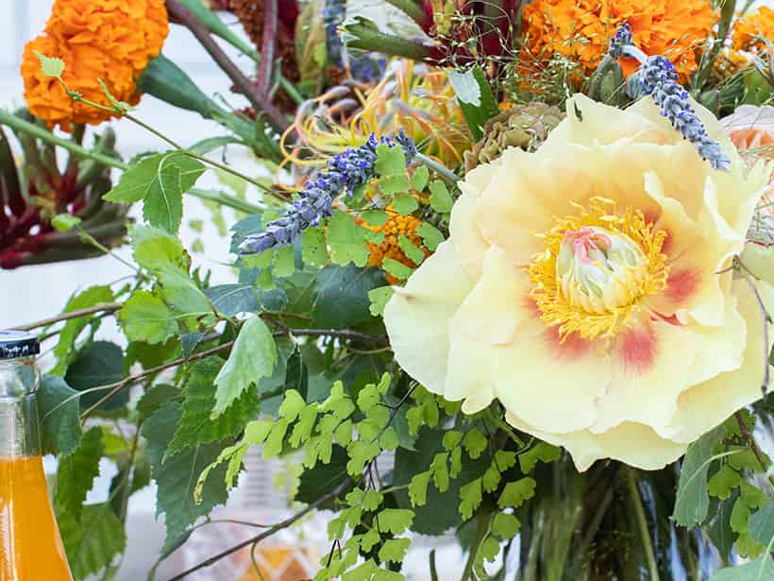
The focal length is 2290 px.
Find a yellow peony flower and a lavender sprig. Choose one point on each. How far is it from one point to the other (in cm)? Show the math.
Yellow peony flower: at (603, 290), depth ≈ 77.7 cm
Lavender sprig: at (316, 196), depth ≈ 80.1 cm
Gap across the image ≈ 10.5 cm
Depth gap = 80.1 − 77.7 = 2.4 cm
Distance = √(gap across the image² + depth gap²) = √(10.5² + 2.4²) = 10.8 cm
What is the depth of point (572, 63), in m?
0.819
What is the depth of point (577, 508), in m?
0.908
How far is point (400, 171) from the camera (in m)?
0.812
